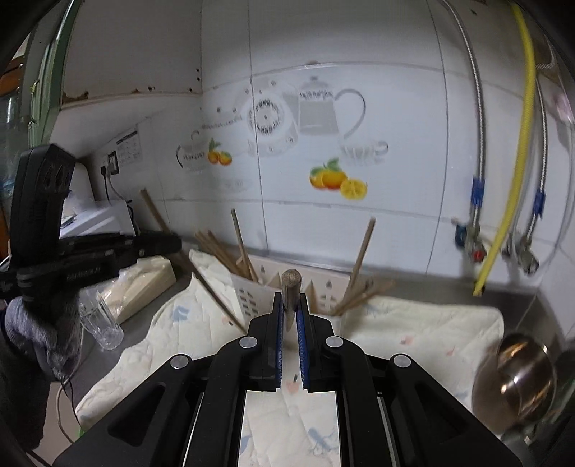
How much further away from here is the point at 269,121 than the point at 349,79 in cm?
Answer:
8.5 centimeters
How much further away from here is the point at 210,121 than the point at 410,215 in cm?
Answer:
6.2 centimeters
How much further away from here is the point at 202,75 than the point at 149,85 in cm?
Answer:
9.1 centimeters
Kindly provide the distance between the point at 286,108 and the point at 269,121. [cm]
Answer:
4.0 centimeters
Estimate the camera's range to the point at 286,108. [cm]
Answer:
32.3 centimeters
